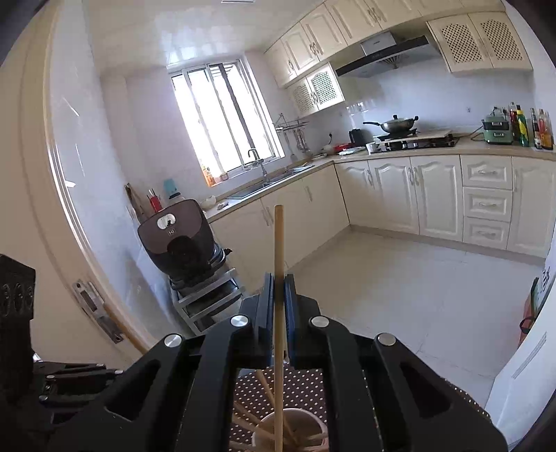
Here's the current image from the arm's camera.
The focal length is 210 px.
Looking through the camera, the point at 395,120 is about 1.44 m away.
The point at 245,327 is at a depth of 0.07 m.
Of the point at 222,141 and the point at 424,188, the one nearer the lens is the point at 424,188.
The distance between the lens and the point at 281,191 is 1.70 m.
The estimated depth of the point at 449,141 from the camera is 1.11 m.
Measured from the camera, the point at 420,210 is 1.41 m away.
